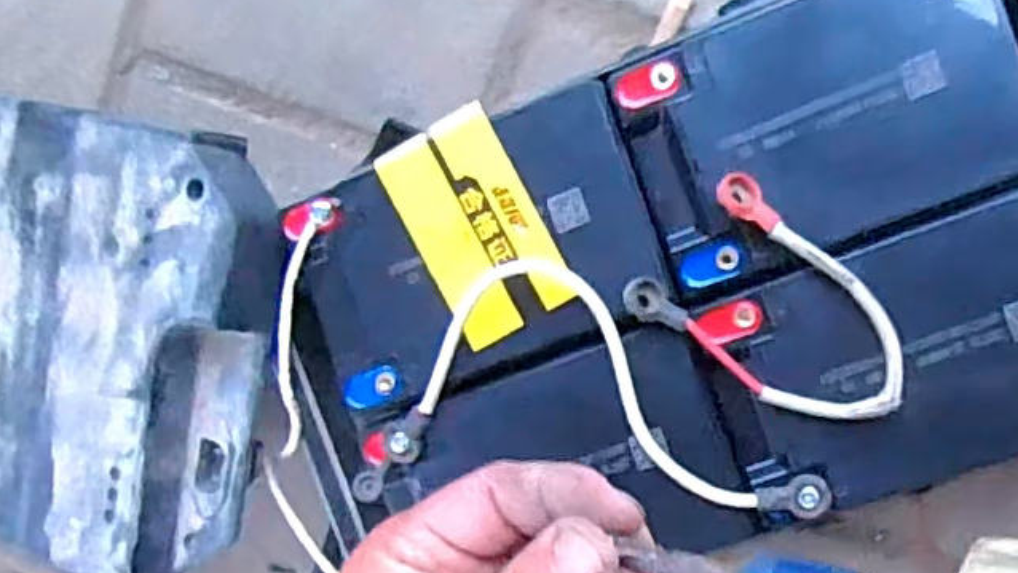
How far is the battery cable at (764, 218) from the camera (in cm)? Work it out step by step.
Endpoints: (716, 199), (904, 365)
Physical size ≈ 9.8 cm
Size in pixels = √((904 - 716)² + (365 - 199)²) = 251 px
Focal length ≈ 920 px
Depth = focal length · physical size / size in pixels = 920 · 9.8 / 251 = 35.9 cm
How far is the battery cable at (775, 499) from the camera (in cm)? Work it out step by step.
Endpoints: (386, 440), (832, 502)
Physical size ≈ 18.2 cm
Size in pixels = √((832 - 386)² + (502 - 440)²) = 450 px
Depth = focal length · physical size / size in pixels = 920 · 18.2 / 450 = 37.2 cm
